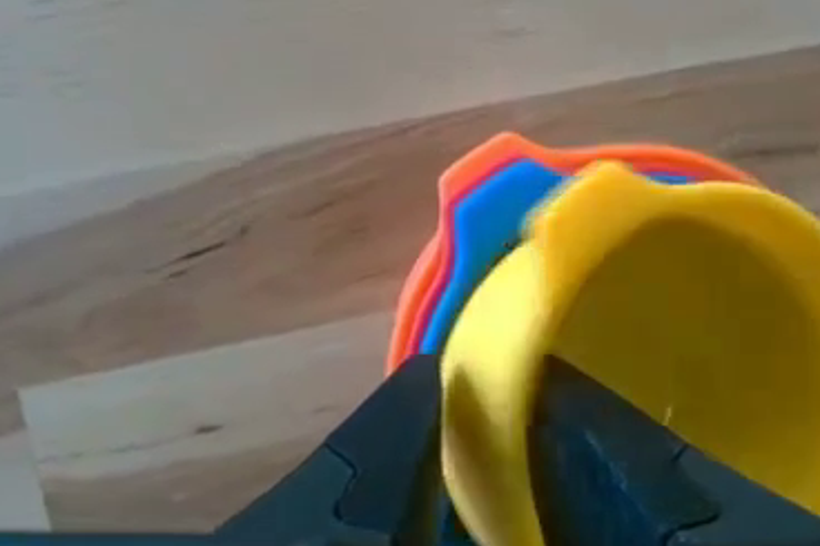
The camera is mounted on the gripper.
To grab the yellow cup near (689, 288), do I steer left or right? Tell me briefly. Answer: Right, no doubt.
